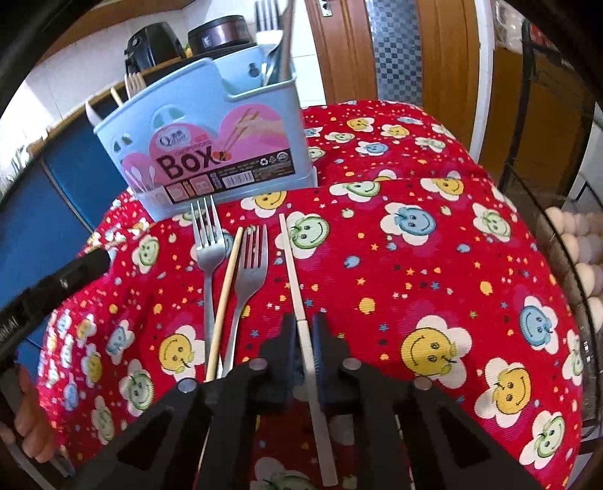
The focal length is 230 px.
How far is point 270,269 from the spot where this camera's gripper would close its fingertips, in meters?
0.043

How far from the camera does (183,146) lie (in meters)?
0.147

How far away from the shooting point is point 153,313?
0.478 feet

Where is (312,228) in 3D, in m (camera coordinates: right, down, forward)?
(0.007, -0.023, 0.157)

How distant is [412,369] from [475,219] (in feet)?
0.398

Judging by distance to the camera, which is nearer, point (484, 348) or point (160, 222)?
point (484, 348)

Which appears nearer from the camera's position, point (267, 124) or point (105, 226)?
point (267, 124)

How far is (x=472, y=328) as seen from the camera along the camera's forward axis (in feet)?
0.305

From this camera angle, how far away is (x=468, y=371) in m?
0.081

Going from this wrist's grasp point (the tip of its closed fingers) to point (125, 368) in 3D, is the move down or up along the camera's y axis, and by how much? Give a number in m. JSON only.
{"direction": "down", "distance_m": 0.041}

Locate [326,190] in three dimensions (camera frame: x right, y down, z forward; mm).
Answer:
(19, -56, 174)

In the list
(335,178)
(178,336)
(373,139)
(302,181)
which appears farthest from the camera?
(373,139)

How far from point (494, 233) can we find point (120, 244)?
36.0cm

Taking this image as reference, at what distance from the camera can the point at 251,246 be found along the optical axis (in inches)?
6.41

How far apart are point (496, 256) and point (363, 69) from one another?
4.112ft

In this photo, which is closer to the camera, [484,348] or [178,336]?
[484,348]

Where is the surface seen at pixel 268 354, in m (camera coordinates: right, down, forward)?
(-0.013, 0.036, 0.085)

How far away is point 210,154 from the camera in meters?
0.156

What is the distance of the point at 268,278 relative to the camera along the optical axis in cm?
14.5

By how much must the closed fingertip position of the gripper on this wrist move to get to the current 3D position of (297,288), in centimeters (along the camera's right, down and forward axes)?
(-0.4, -2.1, 0.6)

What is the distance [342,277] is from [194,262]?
11.3 centimetres

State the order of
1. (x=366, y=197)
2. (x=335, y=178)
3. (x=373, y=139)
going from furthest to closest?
(x=373, y=139) > (x=335, y=178) > (x=366, y=197)

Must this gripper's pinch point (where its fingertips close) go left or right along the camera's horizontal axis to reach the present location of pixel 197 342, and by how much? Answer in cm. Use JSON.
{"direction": "left", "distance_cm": 6.6}

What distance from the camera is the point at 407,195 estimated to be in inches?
6.21

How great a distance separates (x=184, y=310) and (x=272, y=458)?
0.110 meters

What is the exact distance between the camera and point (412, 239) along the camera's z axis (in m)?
0.135

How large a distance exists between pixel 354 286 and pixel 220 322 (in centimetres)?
8.2
